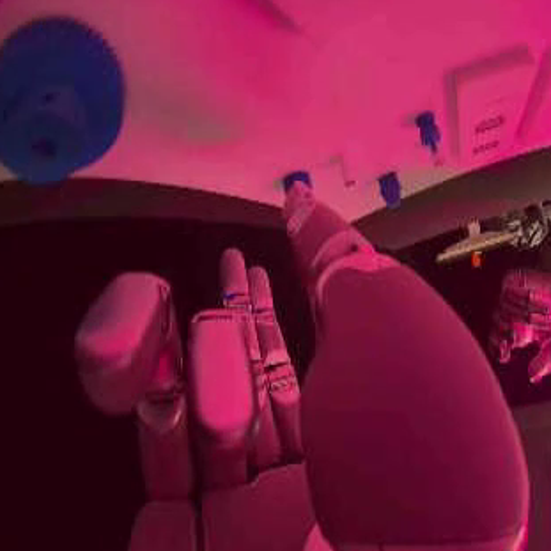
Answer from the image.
<question>Which of these is closer to the viewer: pixel [507, 130] or pixel [378, 202]?</question>
<answer>pixel [507, 130]</answer>
<question>Which of these is closer to the viewer: pixel [431, 137] or pixel [387, 87]?</question>
<answer>pixel [387, 87]</answer>
<question>Which of these is closer to the viewer: pixel [248, 215] or pixel [257, 107]?</question>
<answer>pixel [257, 107]</answer>
<question>Say the depth of pixel [323, 96].</question>
<answer>0.111 metres</answer>
